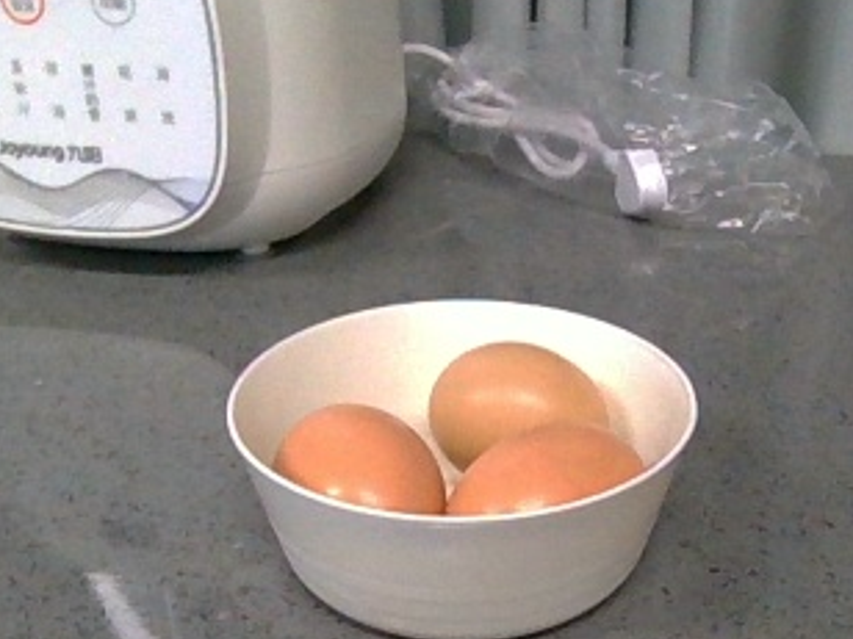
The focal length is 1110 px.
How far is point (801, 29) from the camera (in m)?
0.68
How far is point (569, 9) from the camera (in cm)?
65.5
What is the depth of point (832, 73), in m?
0.68
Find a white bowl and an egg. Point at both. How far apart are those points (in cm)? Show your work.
White bowl: at (425, 576), depth: about 25.1 cm
Egg: at (350, 452), depth: about 27.1 cm
Offset across the image: about 3.5 cm
Depth offset = 27.1 - 25.1 = 2.0 cm
Total distance = sqrt(offset across the image^2 + depth offset^2) = sqrt(3.5^2 + 2.0^2) = 4.0 cm
